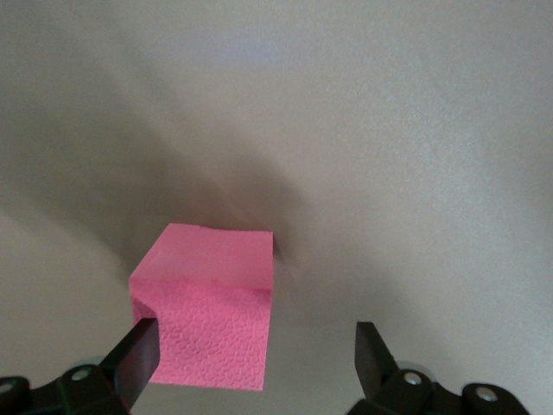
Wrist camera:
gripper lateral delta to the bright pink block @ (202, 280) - Left: 22 mm
